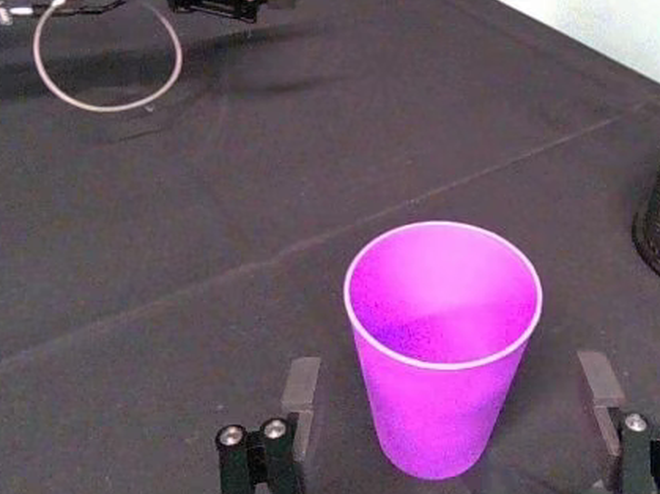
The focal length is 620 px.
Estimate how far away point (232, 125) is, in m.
0.430
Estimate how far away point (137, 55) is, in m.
0.509
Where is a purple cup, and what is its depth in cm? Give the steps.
Location: (441, 293)
Opposite edges: (425, 222), (481, 453)
Size in the image = sqrt((481 - 425)^2 + (453 - 222)^2) = 238 px
Actual size: about 8.6 cm
Distance = focal length * actual size / size in the image = 620 * 8.6 / 238 = 22.4 cm
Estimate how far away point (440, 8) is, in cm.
61.4
